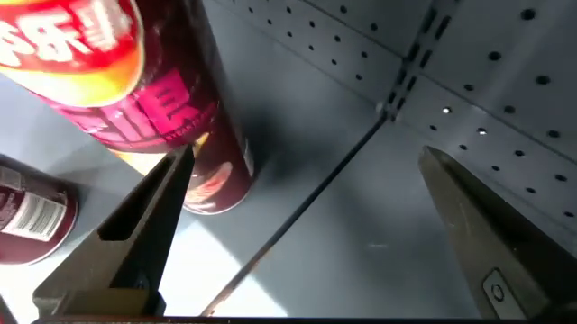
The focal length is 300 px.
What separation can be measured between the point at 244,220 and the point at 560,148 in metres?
0.21

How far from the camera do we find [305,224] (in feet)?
0.75

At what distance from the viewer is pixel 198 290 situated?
0.21 meters

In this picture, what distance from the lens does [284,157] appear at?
250 millimetres

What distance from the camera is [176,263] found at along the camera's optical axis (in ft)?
0.71

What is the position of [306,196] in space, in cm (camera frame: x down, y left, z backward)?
(2.9, -1.7, -23.7)

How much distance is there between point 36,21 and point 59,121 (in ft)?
0.80

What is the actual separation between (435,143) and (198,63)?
20.6cm

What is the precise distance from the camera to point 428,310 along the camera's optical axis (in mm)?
200

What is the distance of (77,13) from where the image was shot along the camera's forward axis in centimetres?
7.2

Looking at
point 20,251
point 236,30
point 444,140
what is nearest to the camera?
point 20,251

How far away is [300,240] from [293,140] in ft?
0.28

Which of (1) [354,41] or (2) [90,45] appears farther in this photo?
(1) [354,41]

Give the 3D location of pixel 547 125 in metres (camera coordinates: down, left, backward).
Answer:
(-0.021, -0.157, -0.172)

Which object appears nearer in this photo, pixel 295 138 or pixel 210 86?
pixel 210 86

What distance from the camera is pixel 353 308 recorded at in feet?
0.66

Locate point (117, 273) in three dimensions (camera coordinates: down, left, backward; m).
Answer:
(0.028, 0.041, -0.072)

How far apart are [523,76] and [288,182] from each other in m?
0.17

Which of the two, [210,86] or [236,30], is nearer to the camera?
[210,86]

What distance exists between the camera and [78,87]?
90mm

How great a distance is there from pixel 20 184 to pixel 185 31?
0.15m

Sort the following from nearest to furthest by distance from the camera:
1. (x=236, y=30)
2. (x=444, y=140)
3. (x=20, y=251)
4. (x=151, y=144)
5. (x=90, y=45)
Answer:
(x=90, y=45) < (x=151, y=144) < (x=20, y=251) < (x=444, y=140) < (x=236, y=30)

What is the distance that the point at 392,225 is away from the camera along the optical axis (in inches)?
8.90
